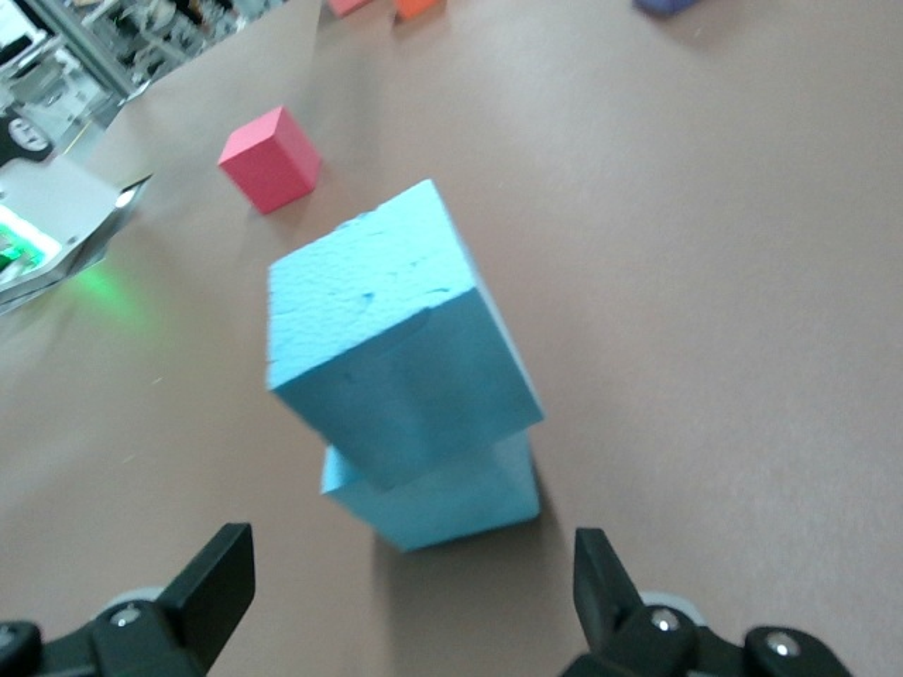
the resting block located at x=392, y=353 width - 5.8 cm
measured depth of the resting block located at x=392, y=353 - 13.7 cm
